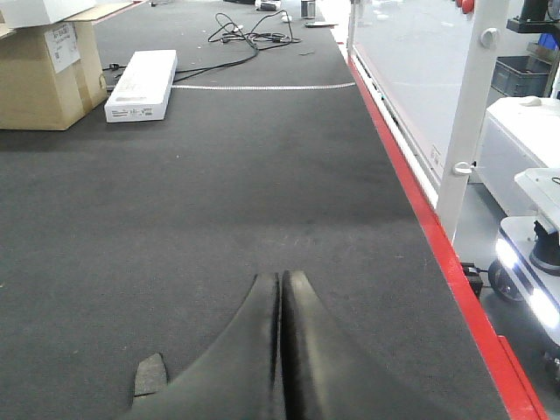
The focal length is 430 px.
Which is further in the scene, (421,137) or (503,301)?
(503,301)

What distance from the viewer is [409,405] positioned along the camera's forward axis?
66mm

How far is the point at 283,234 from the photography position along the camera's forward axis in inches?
26.79

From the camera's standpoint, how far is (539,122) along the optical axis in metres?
1.933

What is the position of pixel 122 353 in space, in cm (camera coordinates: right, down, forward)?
(-17.6, 17.6, 49.0)

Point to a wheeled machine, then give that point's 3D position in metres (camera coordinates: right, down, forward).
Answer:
(534, 254), at (0.759, 0.172, 1.299)

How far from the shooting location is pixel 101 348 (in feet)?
1.622

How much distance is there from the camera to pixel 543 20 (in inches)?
46.72

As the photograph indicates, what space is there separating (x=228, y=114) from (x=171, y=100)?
204 mm

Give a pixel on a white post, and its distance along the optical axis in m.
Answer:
(477, 105), 0.609 m

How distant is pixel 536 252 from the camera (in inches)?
50.75

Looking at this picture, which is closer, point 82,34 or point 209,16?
point 82,34

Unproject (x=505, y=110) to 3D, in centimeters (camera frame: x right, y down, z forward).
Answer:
(107.5, -40.7, 207.3)

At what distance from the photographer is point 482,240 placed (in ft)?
6.297

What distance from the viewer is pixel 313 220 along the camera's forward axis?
0.712m

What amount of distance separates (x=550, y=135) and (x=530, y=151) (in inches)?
6.24

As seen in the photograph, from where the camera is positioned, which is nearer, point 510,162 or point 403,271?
point 403,271

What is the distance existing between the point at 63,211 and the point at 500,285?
143.1 centimetres

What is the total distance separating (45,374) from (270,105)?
2.838ft
